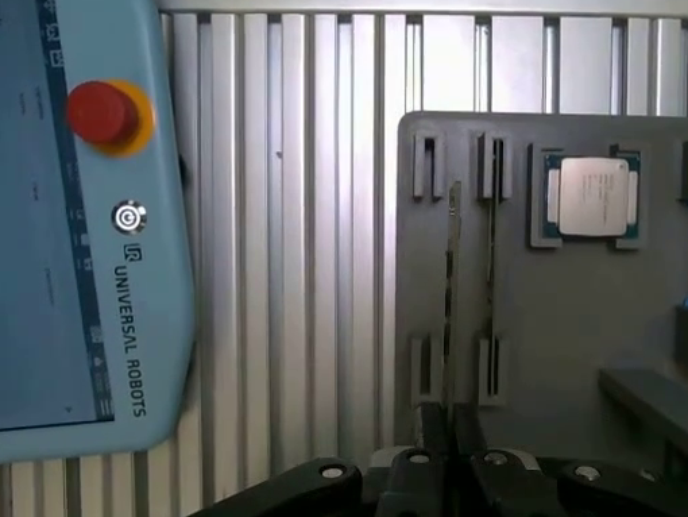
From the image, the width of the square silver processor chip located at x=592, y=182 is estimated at 1.5 inches.
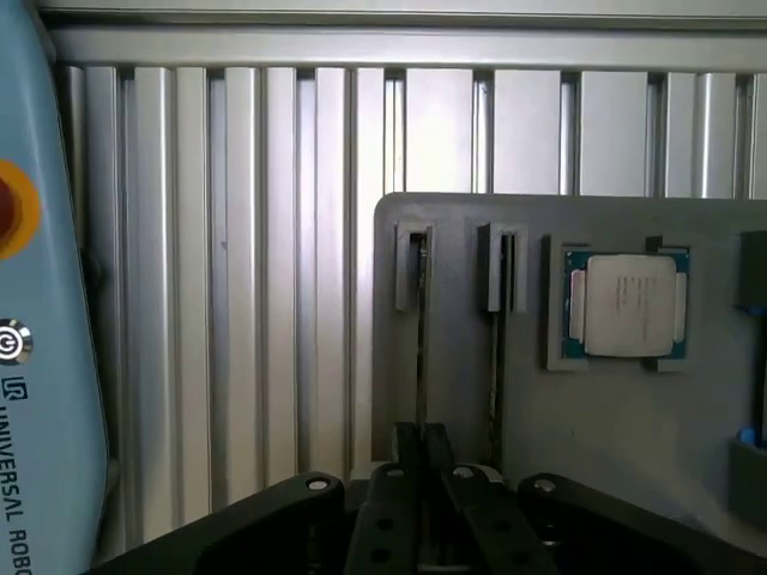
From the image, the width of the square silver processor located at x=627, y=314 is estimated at 1.9 inches.
